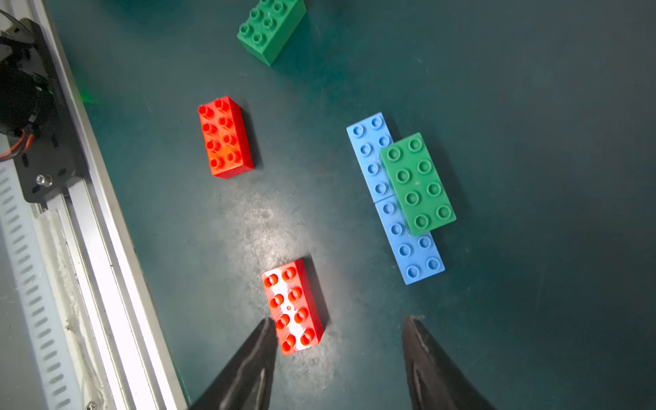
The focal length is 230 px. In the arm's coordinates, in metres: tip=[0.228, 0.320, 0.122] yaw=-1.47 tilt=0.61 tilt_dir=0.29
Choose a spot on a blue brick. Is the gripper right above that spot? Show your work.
Blue brick: pixel (415, 249)
Where the gripper would land: (347, 281)
Offset right in the image ~ 0.054 m
Offset up in the image ~ 0.029 m
Image right, in the arm's axes = (cos(yaw), sin(yaw)) = (cos(-1.47), sin(-1.47)) = (0.101, -0.995)
Image up, in the arm's axes = (-sin(yaw), cos(yaw)) = (0.995, 0.101)
Move = offset right * image right + offset up * image up = 0.054 * (0.101, -0.995) + 0.029 * (0.995, 0.101) = (0.034, -0.051) m
Goal = tip + move = (0.228, 0.320) + (0.034, -0.051) = (0.262, 0.269) m
Distance to move = sqrt(0.034**2 + (-0.051)**2) = 0.061 m
Lined up (within 0.02 m)? 0.061 >= 0.02, so no
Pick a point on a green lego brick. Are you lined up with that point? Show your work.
Green lego brick: pixel (406, 160)
Where the gripper would land: (347, 281)
Offset right in the image ~ 0.047 m
Offset up in the image ~ 0.091 m
Image right, in the arm's axes = (cos(yaw), sin(yaw)) = (cos(-1.47), sin(-1.47)) = (0.101, -0.995)
Image up, in the arm's axes = (-sin(yaw), cos(yaw)) = (0.995, 0.101)
Move = offset right * image right + offset up * image up = 0.047 * (0.101, -0.995) + 0.091 * (0.995, 0.101) = (0.095, -0.038) m
Goal = tip + move = (0.228, 0.320) + (0.095, -0.038) = (0.323, 0.282) m
Distance to move = sqrt(0.095**2 + (-0.038)**2) = 0.102 m
Lined up (within 0.02 m)? 0.102 >= 0.02, so no
